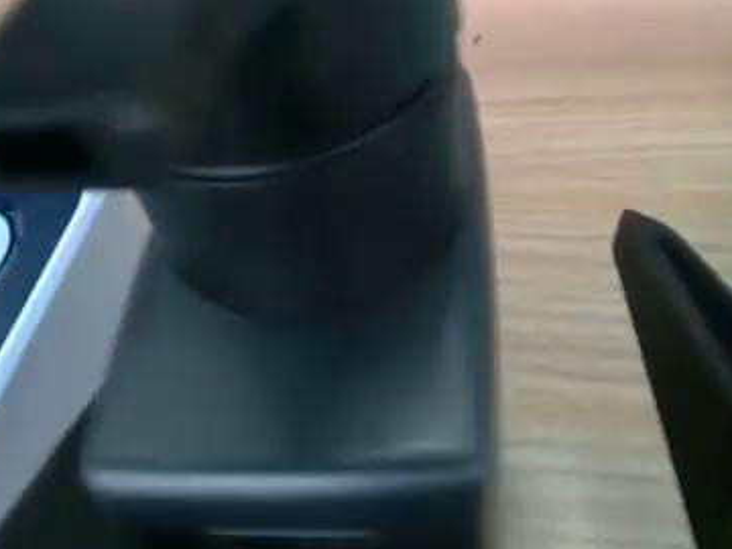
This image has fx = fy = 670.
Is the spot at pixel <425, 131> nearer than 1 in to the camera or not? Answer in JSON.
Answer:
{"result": false}
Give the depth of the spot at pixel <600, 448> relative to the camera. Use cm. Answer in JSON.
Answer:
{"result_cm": 16.1}
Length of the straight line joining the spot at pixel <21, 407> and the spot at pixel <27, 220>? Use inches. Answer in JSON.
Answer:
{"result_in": 1.5}
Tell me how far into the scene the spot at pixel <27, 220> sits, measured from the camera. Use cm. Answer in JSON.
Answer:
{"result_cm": 14.2}
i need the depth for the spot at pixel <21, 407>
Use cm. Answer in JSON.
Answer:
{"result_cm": 13.4}
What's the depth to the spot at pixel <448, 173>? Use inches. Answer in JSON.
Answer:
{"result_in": 2.7}
